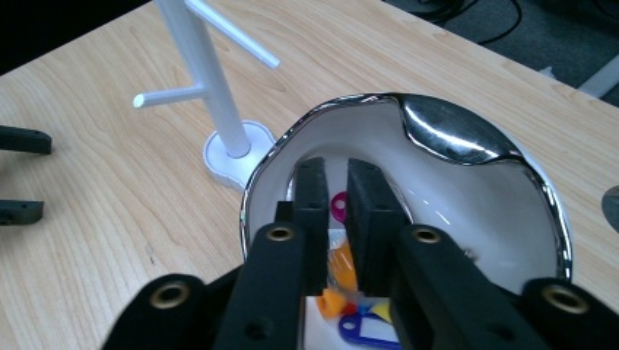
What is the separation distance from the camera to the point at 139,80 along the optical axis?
34.2 cm

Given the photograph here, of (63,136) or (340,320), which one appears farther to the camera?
(63,136)

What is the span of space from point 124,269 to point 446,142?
9.05 inches

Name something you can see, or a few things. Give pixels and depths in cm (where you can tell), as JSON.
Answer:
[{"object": "orange tag", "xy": [343, 263]}, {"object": "pink ring", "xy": [339, 204]}, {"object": "blue tag", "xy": [364, 328], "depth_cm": 16.7}, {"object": "bowl", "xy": [444, 131], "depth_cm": 11.9}]

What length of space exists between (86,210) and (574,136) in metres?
0.396

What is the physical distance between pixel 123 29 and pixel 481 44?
1.318 metres

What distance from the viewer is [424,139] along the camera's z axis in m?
0.120

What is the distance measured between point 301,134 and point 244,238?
5.7cm

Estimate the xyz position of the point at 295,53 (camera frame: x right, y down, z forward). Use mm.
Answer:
(-14, -130, 339)

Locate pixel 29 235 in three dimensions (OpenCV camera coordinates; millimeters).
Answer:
(-224, 49, 253)

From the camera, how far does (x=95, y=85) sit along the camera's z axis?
0.347m

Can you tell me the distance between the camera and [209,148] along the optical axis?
0.861 feet

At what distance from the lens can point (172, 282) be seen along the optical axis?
6.0 centimetres

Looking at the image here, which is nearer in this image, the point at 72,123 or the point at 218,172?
the point at 218,172

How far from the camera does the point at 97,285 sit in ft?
0.736

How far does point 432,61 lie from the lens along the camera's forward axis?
30.9 cm

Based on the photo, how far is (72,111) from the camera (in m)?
0.329

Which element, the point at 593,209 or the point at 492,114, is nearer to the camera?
the point at 593,209
